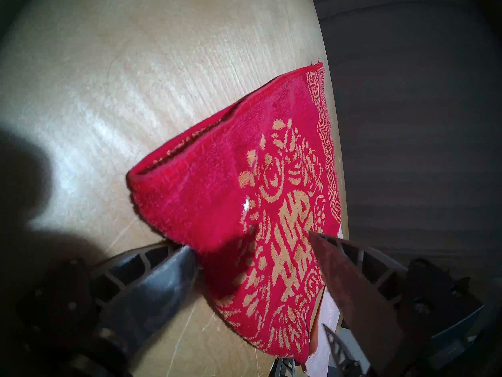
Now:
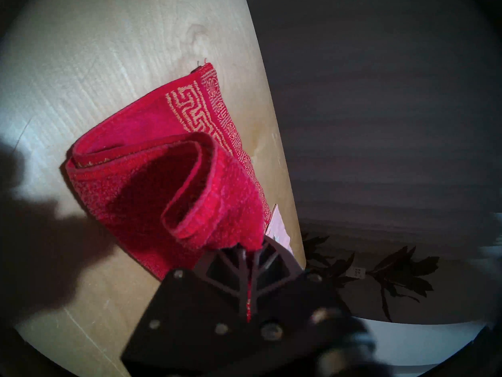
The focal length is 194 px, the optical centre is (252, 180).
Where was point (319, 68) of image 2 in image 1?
[363, 97]
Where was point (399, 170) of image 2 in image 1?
[438, 193]
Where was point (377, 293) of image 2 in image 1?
hidden
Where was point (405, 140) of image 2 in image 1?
[443, 164]
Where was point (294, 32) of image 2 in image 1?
[340, 65]
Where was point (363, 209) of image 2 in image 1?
[402, 232]
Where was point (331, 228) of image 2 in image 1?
hidden
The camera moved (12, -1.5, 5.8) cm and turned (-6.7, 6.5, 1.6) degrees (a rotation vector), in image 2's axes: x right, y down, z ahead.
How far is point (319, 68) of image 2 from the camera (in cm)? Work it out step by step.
Same point in image 1: (363, 97)
Lens distortion: too large to triangulate
Depth ≈ 81.6 cm
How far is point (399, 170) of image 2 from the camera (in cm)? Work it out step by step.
Same point in image 1: (438, 193)
Lens distortion: too large to triangulate
Depth ≈ 95.4 cm
